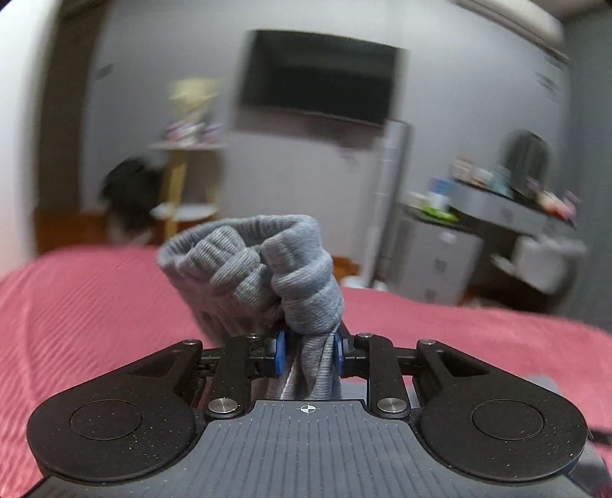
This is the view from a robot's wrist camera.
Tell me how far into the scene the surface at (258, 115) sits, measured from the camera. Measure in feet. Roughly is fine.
~6 ft

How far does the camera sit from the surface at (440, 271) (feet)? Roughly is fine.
~5 ft

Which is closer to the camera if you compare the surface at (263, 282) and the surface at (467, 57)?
the surface at (263, 282)

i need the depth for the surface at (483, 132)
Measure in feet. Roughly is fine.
~5 ft

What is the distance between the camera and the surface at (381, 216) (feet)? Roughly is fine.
~5 ft

